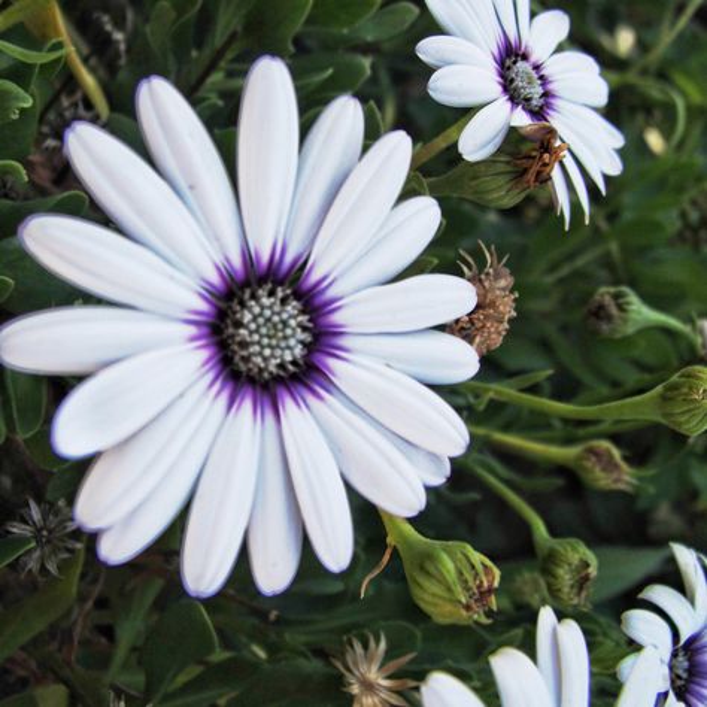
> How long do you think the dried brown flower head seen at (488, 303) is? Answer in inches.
0.5in
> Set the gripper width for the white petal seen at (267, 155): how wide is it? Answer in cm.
0.6cm
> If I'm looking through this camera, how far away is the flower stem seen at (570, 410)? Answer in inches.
8.4in
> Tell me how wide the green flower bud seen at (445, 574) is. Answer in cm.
0.9cm
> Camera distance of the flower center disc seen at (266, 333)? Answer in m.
0.183m
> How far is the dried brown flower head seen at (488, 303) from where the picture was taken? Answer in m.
0.200m
